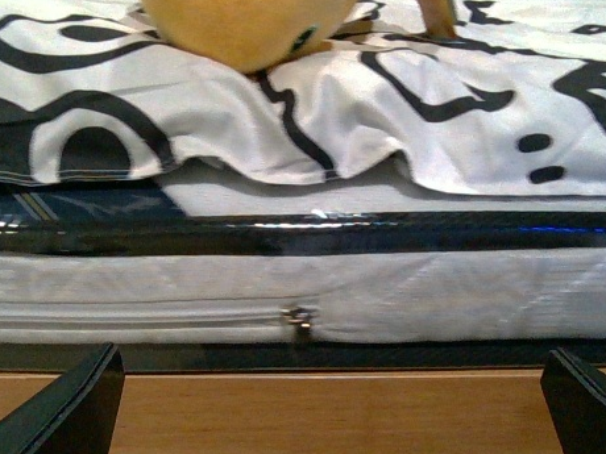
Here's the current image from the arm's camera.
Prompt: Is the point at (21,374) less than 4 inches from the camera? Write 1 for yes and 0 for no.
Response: 0

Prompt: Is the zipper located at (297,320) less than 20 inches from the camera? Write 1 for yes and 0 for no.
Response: 1

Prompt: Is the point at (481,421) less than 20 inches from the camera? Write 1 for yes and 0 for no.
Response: 1

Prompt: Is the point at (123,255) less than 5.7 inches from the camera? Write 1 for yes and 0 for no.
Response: 0

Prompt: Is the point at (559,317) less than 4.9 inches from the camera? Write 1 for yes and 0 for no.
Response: 0

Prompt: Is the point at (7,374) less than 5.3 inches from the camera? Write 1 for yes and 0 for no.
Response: 0

